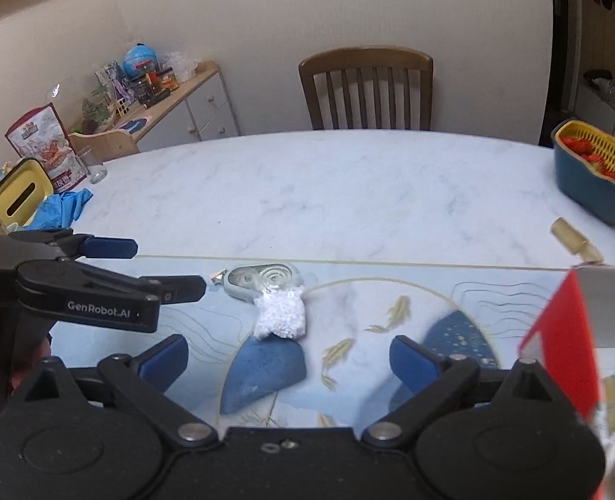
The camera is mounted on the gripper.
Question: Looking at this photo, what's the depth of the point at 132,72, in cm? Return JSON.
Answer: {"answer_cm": 93.7}

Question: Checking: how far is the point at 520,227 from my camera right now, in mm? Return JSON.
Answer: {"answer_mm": 337}

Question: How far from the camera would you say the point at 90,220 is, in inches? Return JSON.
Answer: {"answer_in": 20.2}

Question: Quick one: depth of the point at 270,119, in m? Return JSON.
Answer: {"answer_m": 1.241}

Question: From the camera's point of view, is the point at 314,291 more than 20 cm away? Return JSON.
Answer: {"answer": true}

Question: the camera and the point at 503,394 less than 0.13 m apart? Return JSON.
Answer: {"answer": true}

